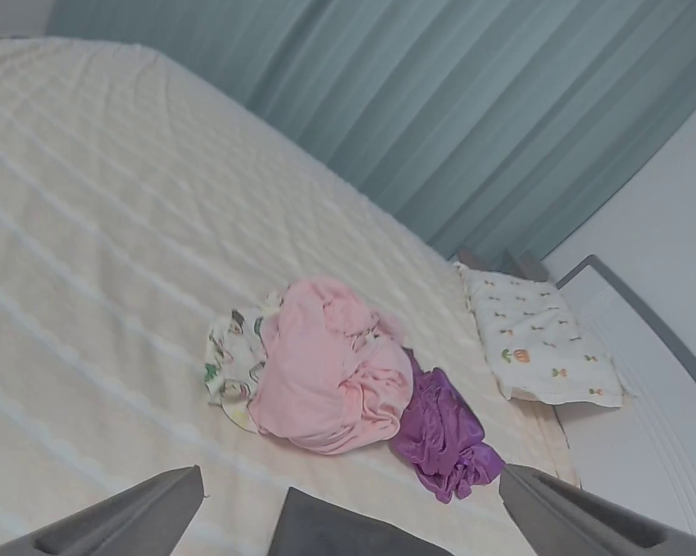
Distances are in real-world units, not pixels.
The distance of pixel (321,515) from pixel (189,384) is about 0.196 m.
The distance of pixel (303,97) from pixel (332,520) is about 1.585 m.
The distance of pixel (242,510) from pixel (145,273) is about 0.305 m.
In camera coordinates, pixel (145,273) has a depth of 0.379 m.
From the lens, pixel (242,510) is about 0.251 m away.
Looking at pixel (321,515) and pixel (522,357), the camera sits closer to pixel (321,515).
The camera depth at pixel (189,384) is 0.315 m.
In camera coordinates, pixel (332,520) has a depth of 0.277 m.
